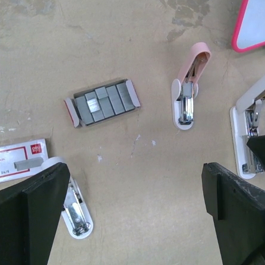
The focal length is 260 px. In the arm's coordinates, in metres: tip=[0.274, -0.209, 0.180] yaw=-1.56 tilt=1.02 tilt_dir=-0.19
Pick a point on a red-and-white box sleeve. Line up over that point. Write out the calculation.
Red-and-white box sleeve: at (9, 161)
Spot straight below the gripper: (100, 166)
Error right in the image: about -0.095 m
Error up in the image: about 0.004 m
Image right, in the arm's axes = (cos(yaw), sin(yaw)) = (cos(-1.56), sin(-1.56)) = (0.011, -1.000)
Image up, in the arm's axes = (-sin(yaw), cos(yaw)) = (1.000, 0.011)
Move = error right * image right + error up * image up = -0.095 * (0.011, -1.000) + 0.004 * (1.000, 0.011) = (0.003, 0.095) m
New position = tip + move = (0.274, -0.209) + (0.003, 0.095) = (0.277, -0.114) m
Distance to move = sqrt(0.003^2 + 0.095^2) = 0.095 m
Lined up to begin with (within 0.02 m)? 0.095 >= 0.02, so no
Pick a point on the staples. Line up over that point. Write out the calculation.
Staples: at (101, 102)
Spot straight below the gripper: (100, 166)
Error right in the image: about -0.003 m
Error up in the image: about 0.076 m
Image right, in the arm's axes = (cos(yaw), sin(yaw)) = (cos(-1.56), sin(-1.56)) = (0.011, -1.000)
Image up, in the arm's axes = (-sin(yaw), cos(yaw)) = (1.000, 0.011)
Move = error right * image right + error up * image up = -0.003 * (0.011, -1.000) + 0.076 * (1.000, 0.011) = (0.076, 0.004) m
New position = tip + move = (0.274, -0.209) + (0.076, 0.004) = (0.350, -0.205) m
Distance to move = sqrt(0.076^2 + 0.004^2) = 0.076 m
Lined up to begin with (within 0.02 m)? 0.076 >= 0.02, so no
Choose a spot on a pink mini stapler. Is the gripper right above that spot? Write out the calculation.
Pink mini stapler: at (186, 90)
Spot straight below the gripper: (100, 166)
Error right in the image: about 0.103 m
Error up in the image: about 0.097 m
Image right, in the arm's axes = (cos(yaw), sin(yaw)) = (cos(-1.56), sin(-1.56)) = (0.011, -1.000)
Image up, in the arm's axes = (-sin(yaw), cos(yaw)) = (1.000, 0.011)
Move = error right * image right + error up * image up = 0.103 * (0.011, -1.000) + 0.097 * (1.000, 0.011) = (0.098, -0.102) m
New position = tip + move = (0.274, -0.209) + (0.098, -0.102) = (0.372, -0.311) m
Distance to move = sqrt(0.098^2 + (-0.102)^2) = 0.141 m
Lined up (within 0.02 m)? 0.141 >= 0.02, so no
